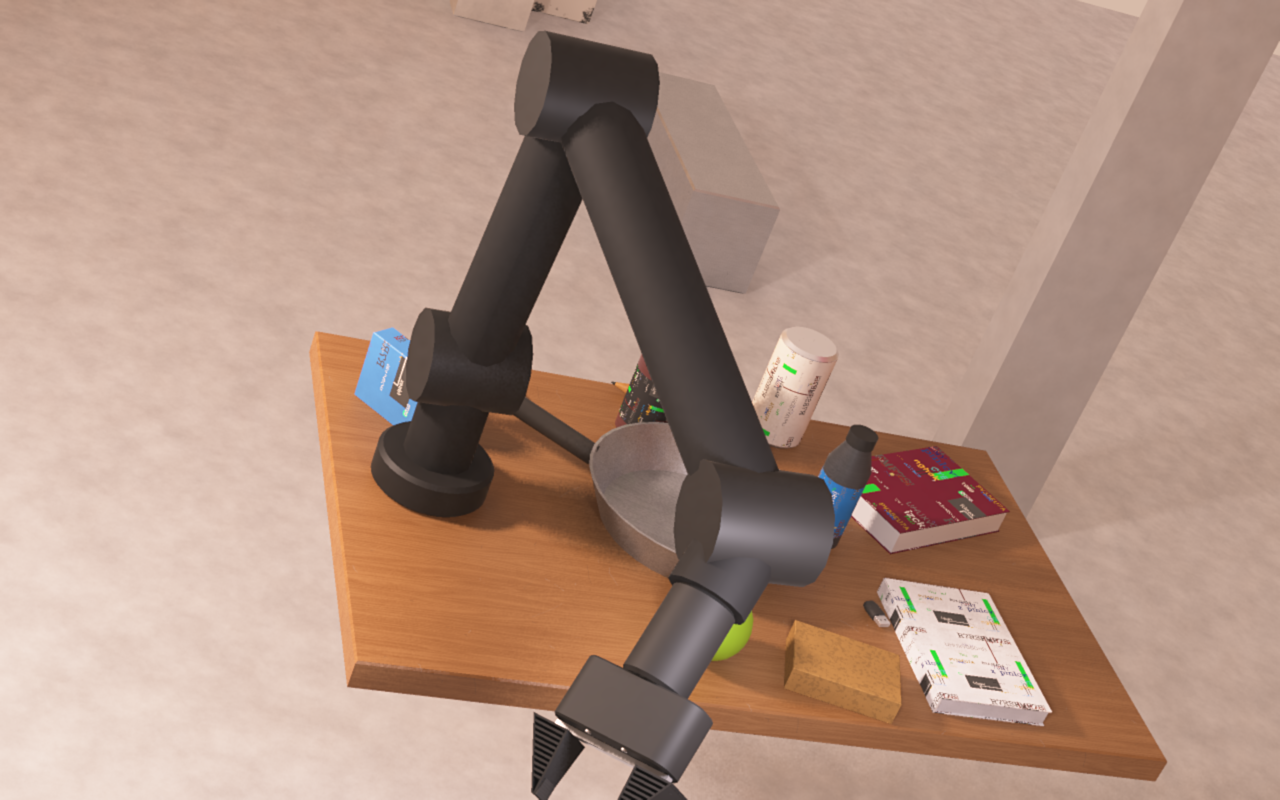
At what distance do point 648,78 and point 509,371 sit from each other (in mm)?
326

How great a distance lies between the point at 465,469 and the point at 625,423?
264 millimetres

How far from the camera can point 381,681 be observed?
5.389ft

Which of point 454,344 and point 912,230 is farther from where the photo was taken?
point 912,230

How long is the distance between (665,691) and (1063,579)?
2178mm

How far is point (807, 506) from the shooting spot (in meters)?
1.472

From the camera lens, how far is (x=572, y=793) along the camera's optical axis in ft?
8.481

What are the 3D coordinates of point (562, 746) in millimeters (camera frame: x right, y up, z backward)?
(-57, -254, -1441)

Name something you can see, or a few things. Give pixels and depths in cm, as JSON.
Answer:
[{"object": "USB stick", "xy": [876, 613], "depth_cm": 192.7}, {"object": "box", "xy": [842, 672], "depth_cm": 179.6}]

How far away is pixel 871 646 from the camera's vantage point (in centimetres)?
184.6

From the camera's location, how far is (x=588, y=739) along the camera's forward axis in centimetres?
144.4

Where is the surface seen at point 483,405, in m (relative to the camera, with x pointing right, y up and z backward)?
(-0.143, -0.005, -1.794)

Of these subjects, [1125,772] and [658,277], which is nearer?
[658,277]

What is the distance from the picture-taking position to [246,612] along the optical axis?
8.767 ft

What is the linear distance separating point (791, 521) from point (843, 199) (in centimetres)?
321.8

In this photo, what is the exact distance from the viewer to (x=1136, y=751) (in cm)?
189.2

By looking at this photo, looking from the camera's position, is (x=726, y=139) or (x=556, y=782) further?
(x=726, y=139)

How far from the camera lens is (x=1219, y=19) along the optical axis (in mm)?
2988
